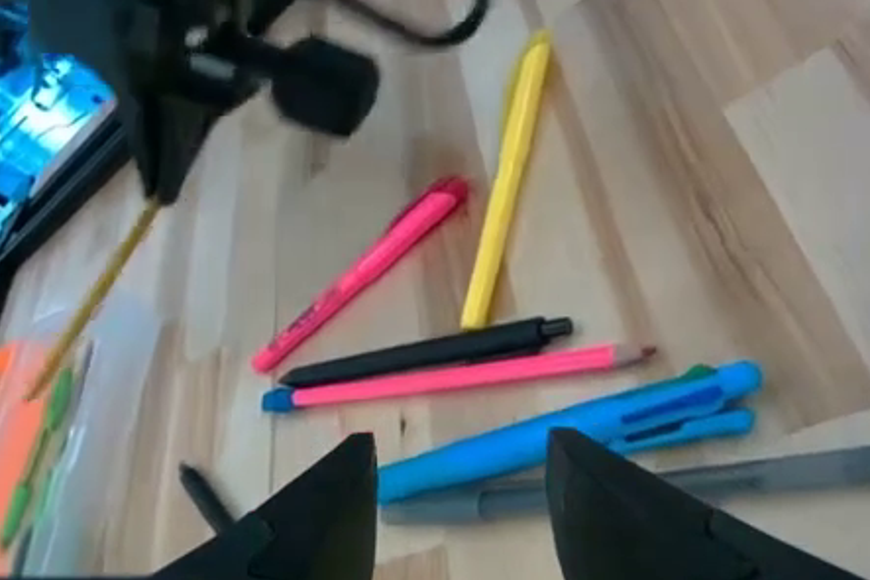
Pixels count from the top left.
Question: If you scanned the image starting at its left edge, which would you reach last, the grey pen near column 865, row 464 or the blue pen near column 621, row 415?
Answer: the grey pen

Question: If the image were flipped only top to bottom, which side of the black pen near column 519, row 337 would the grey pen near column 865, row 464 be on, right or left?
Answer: right

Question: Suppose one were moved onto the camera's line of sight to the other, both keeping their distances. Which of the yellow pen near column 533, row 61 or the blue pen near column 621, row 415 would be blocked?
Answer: the yellow pen

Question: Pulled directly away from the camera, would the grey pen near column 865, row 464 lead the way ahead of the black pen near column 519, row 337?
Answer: no

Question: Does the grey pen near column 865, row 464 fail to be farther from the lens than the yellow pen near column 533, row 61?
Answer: yes

